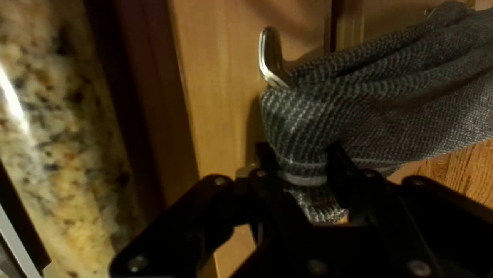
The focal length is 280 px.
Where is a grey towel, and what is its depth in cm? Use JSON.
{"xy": [393, 97], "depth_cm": 15.8}
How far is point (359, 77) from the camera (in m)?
0.159
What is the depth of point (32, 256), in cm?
27.0
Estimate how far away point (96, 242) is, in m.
0.097
